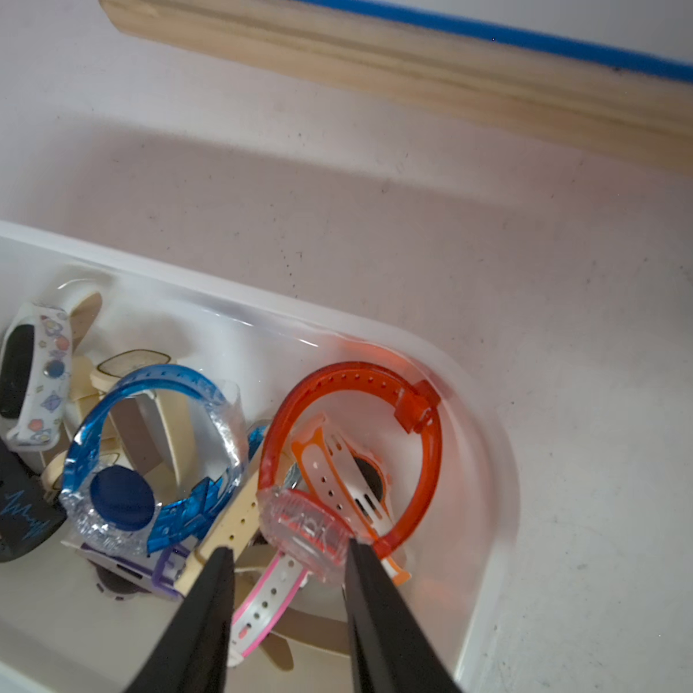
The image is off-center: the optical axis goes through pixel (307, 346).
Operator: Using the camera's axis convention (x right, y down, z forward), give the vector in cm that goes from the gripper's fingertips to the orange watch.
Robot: (0.0, 0.8, 4.1)
